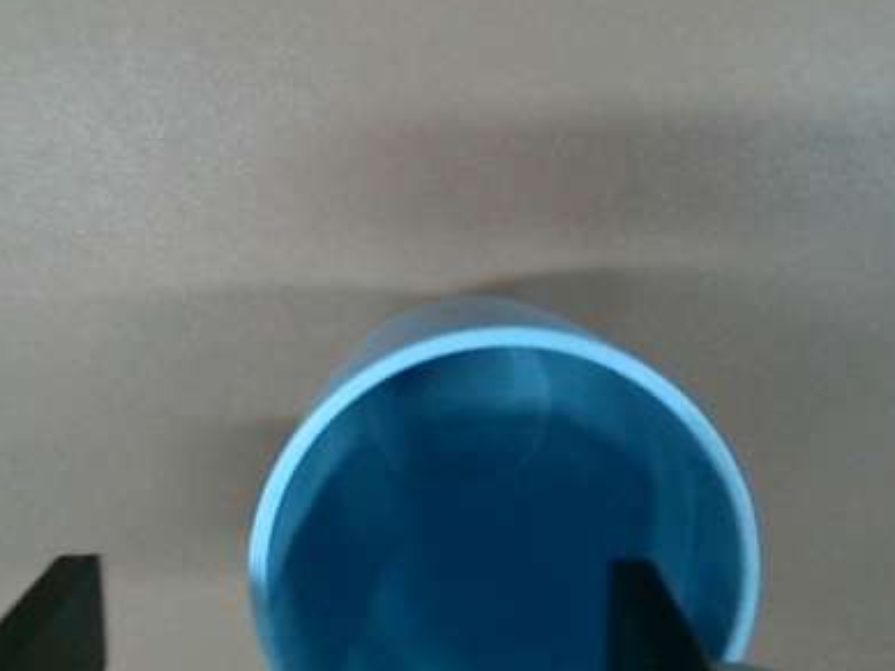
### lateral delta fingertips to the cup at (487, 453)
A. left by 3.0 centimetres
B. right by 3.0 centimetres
B

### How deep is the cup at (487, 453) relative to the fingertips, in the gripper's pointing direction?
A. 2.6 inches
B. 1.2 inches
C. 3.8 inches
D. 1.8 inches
A

